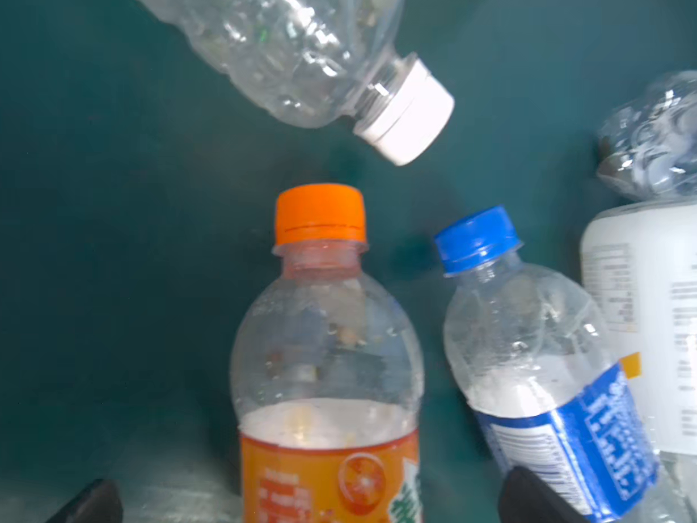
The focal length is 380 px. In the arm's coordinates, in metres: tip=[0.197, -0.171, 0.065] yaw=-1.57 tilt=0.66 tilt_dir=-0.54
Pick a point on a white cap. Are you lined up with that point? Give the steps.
White cap: at (410, 121)
Going straight down, the gripper lands at: (304, 480)
Error right in the image ≈ 0.045 m
Error up in the image ≈ 0.099 m
Image right, in the arm's axes = (cos(yaw), sin(yaw)) = (cos(-1.57), sin(-1.57)) = (0.001, -1.000)
Image up, in the arm's axes = (-sin(yaw), cos(yaw)) = (1.000, 0.001)
Move = error right × image right + error up × image up = 0.045 × (0.001, -1.000) + 0.099 × (1.000, 0.001) = (0.099, -0.045) m
Goal = tip + move = (0.197, -0.171) + (0.099, -0.045) = (0.296, -0.216) m
Length of the move = √(0.099² + (-0.045)²) = 0.109 m
Lined up (within 0.02 m)? 0.109 ≥ 0.02, so no
